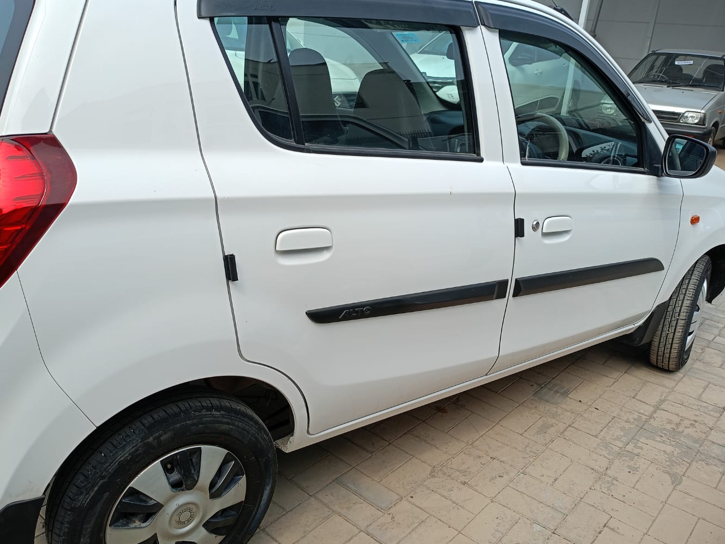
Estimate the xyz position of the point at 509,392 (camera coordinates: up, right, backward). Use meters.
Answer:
(-0.62, 0.76, -3.27)

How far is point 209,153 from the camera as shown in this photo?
1.63m

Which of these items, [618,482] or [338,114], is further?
[618,482]

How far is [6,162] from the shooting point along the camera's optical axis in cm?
136

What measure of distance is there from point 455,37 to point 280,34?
73cm

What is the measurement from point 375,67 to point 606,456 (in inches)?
76.8

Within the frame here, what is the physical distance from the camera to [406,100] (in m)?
2.15

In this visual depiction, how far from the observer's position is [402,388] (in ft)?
7.39

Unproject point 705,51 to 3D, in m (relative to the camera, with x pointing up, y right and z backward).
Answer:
(3.97, 6.15, -11.40)

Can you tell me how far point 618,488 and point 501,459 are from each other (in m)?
0.47

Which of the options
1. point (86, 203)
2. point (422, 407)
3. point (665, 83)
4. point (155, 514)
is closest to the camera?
point (86, 203)

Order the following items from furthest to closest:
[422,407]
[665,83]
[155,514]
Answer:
[665,83] → [422,407] → [155,514]

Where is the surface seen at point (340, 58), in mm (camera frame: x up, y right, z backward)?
(683, -70, -1988)

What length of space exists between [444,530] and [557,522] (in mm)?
440

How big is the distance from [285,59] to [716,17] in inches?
561

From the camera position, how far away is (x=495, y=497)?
2481mm

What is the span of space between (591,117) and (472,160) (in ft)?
2.86

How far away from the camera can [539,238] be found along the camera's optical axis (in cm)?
240

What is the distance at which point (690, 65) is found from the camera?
10.7 m

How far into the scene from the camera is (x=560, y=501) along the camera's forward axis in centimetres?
250

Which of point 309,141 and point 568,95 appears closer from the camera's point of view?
point 309,141

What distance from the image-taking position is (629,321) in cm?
318

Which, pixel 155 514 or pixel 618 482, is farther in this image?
pixel 618 482
